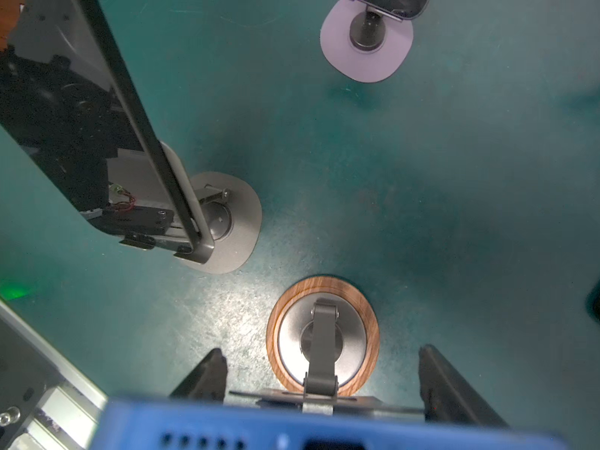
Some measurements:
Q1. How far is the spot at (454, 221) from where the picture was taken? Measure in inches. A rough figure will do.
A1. Seen from the camera, the spot at (454, 221) lies at a depth of 9 in.

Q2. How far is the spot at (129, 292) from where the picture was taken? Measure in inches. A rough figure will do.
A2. Seen from the camera, the spot at (129, 292) lies at a depth of 9 in.

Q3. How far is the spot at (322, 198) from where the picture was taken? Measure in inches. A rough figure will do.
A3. Seen from the camera, the spot at (322, 198) lies at a depth of 9 in.

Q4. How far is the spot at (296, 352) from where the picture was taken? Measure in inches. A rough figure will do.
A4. Seen from the camera, the spot at (296, 352) lies at a depth of 8 in.

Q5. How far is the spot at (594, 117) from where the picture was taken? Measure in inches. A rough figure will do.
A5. Seen from the camera, the spot at (594, 117) lies at a depth of 9 in.

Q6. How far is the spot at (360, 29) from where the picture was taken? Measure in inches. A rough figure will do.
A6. Seen from the camera, the spot at (360, 29) lies at a depth of 9 in.

